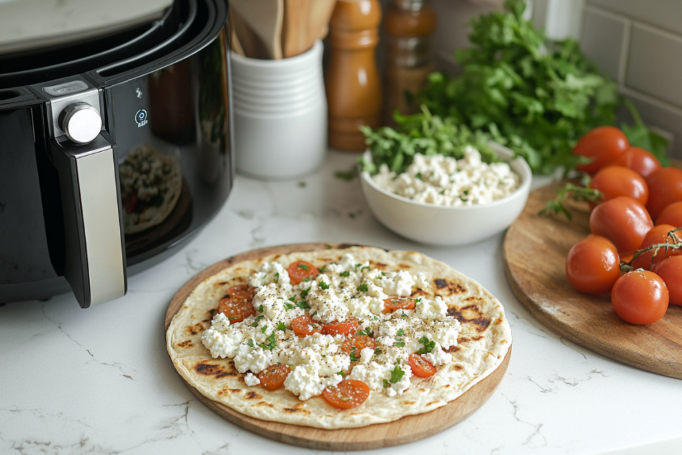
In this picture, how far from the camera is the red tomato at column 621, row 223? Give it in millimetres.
approx. 885 mm
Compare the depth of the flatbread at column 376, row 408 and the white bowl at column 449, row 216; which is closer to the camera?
the flatbread
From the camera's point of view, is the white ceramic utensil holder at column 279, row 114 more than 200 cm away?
no
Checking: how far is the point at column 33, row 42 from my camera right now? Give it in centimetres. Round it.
approx. 77 cm
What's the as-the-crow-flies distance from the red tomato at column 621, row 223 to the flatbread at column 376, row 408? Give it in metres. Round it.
approx. 0.30 m
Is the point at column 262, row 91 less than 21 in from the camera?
no
